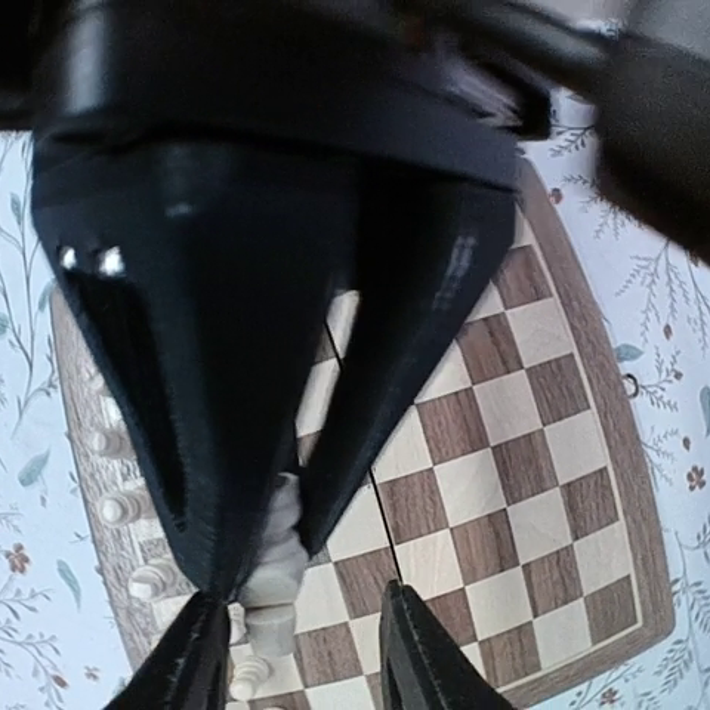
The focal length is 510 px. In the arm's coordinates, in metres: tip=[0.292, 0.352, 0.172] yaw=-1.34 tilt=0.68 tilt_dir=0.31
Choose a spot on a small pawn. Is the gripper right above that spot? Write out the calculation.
Small pawn: at (252, 672)
Spot straight below the gripper: (302, 609)
Error right in the picture ≈ -0.033 m
Error up in the picture ≈ -0.069 m
Picture right, in the arm's axes = (cos(yaw), sin(yaw)) = (cos(-1.34), sin(-1.34)) = (0.229, -0.973)
Picture up, in the arm's axes = (-sin(yaw), cos(yaw)) = (0.973, 0.229)
Move = error right × picture right + error up × picture up = -0.033 × (0.229, -0.973) + (-0.069) × (0.973, 0.229) = (-0.075, 0.016) m
New position = tip + move = (0.292, 0.352) + (-0.075, 0.016) = (0.217, 0.368) m
Distance to move = √((-0.075)² + 0.016²) = 0.077 m
Lined up (within 0.02 m)? 0.077 ≥ 0.02, so no
